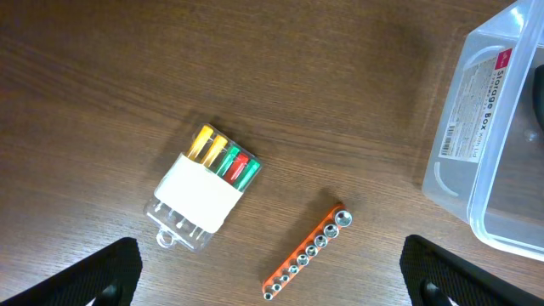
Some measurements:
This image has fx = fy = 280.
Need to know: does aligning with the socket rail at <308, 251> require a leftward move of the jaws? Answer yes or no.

no

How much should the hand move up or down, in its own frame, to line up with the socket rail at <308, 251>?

down: 0.130 m

